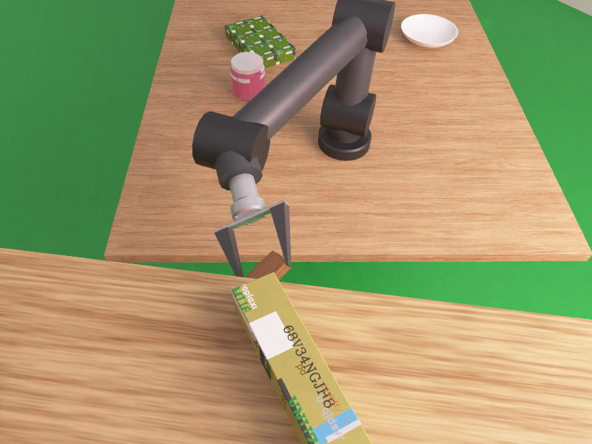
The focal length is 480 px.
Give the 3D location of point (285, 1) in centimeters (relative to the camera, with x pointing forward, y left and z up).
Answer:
(160.9, 3.6, 74.3)

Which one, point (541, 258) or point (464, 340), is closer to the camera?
point (464, 340)

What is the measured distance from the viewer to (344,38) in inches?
35.51

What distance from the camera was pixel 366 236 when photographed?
1.002 meters

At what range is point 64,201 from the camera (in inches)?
87.61

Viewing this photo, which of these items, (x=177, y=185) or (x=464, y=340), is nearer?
(x=464, y=340)

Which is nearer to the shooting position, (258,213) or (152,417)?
(152,417)

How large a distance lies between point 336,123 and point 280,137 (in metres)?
0.171

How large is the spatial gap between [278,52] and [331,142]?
15.47 inches

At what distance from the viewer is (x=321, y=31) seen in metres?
1.496

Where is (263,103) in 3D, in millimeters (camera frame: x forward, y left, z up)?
(831, 57, 205)

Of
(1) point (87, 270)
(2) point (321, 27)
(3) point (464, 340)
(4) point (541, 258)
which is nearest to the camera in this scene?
(3) point (464, 340)

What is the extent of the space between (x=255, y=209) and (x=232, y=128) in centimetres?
14.5

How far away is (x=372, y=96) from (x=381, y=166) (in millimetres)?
168

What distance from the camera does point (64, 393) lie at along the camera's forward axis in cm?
42.1

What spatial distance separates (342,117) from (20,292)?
0.756m

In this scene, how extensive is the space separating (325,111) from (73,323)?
2.456 feet

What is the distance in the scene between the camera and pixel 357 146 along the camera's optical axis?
112.2 centimetres

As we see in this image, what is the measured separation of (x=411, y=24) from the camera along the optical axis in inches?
59.04

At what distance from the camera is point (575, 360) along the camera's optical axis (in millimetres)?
450

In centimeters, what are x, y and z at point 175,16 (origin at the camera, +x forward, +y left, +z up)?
(153.2, 38.7, 65.8)

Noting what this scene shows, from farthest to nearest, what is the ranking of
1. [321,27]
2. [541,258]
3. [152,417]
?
[321,27]
[541,258]
[152,417]

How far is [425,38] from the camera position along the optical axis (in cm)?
147.8
